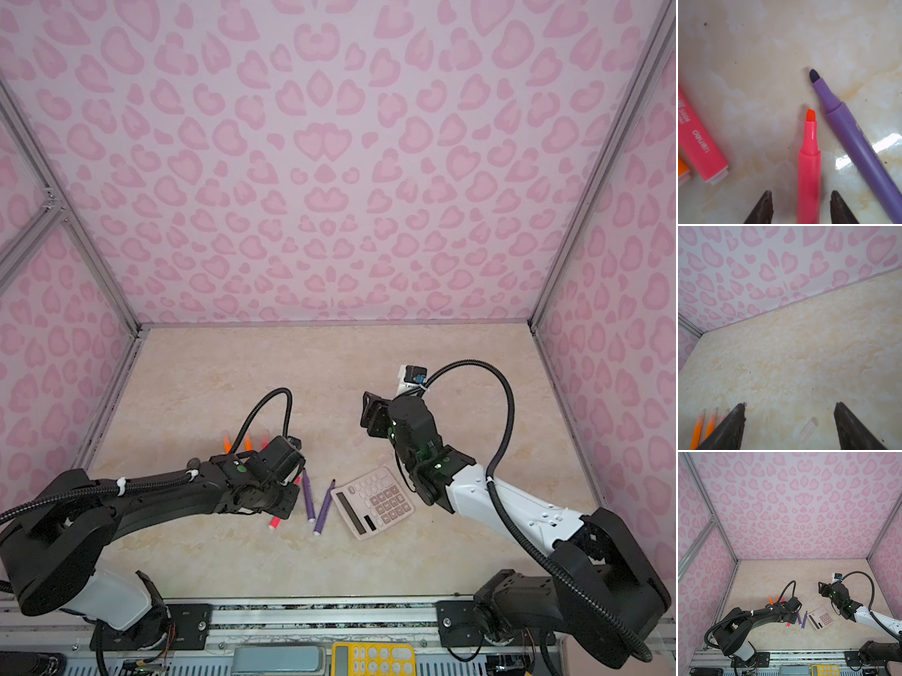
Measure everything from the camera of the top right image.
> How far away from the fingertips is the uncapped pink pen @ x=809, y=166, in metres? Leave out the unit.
0.023
